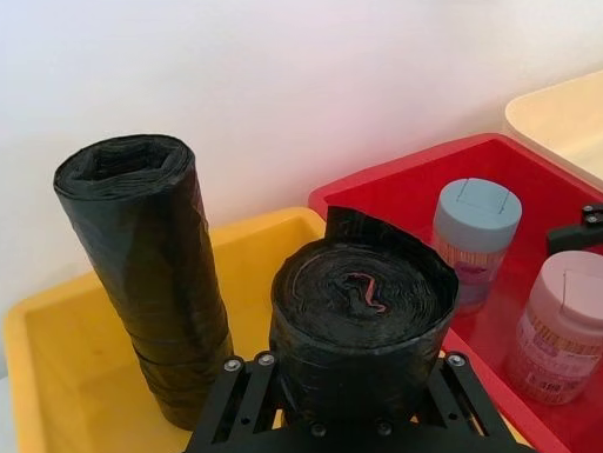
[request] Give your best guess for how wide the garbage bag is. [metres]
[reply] Measured across, the garbage bag comes to 0.047 meters.
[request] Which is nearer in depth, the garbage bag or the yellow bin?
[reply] Between the garbage bag and the yellow bin, the one more in the foreground is the garbage bag.
